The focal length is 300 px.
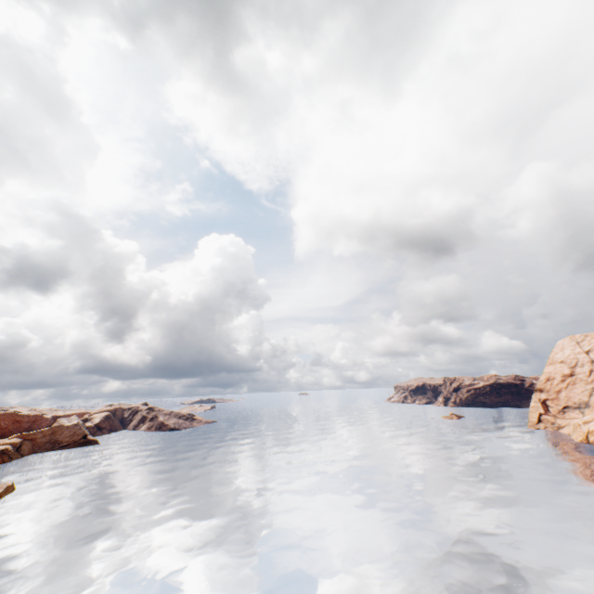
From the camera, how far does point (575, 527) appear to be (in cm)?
3303

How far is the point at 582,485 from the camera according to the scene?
44.4 metres

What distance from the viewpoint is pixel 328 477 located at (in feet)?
177

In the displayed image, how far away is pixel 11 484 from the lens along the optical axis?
2103 inches

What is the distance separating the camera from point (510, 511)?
1475 inches

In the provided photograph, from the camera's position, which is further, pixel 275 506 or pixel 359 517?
pixel 275 506

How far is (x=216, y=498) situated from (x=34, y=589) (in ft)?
75.4

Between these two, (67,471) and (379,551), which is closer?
(379,551)

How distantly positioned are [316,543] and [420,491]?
21.4 m

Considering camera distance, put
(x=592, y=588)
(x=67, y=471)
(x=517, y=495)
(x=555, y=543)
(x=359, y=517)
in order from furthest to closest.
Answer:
1. (x=67, y=471)
2. (x=517, y=495)
3. (x=359, y=517)
4. (x=555, y=543)
5. (x=592, y=588)

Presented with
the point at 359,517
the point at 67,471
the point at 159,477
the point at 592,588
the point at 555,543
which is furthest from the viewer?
the point at 67,471

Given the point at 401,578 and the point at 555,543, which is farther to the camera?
the point at 555,543

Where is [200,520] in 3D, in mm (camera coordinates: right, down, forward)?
(-12665, 29428, 39156)

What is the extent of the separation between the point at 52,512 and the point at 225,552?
3181 cm

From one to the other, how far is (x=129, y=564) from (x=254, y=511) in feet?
51.9

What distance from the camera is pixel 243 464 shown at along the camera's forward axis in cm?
6512

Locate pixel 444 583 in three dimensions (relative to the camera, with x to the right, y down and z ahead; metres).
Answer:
(12.52, 24.37, 25.28)

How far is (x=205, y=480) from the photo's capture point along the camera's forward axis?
183 feet

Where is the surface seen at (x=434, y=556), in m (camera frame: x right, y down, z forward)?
(13.50, 25.41, 29.09)

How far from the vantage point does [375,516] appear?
124 feet

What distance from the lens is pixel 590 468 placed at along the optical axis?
171 feet

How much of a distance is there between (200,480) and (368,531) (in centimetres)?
3469

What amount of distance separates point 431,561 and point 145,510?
126ft
